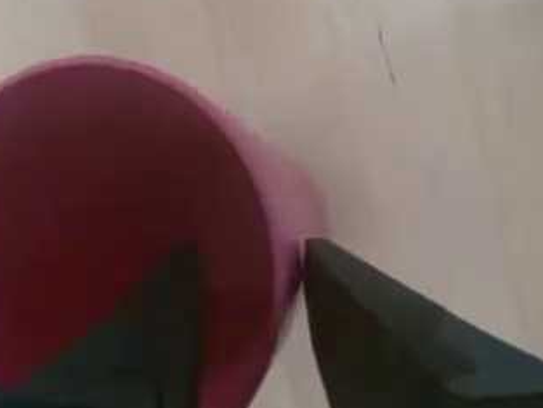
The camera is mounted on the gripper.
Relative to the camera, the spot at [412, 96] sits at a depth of 220 mm.
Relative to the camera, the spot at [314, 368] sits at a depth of 225 mm.
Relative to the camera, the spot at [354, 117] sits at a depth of 220 mm.
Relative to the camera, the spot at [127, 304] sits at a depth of 75 mm.
